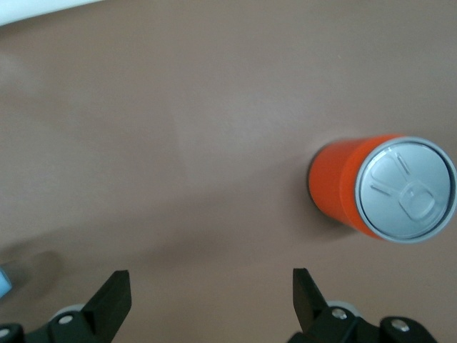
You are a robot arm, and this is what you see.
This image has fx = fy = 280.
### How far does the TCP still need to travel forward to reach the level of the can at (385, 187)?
262 millimeters.

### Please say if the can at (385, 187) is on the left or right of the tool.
Right, I think.

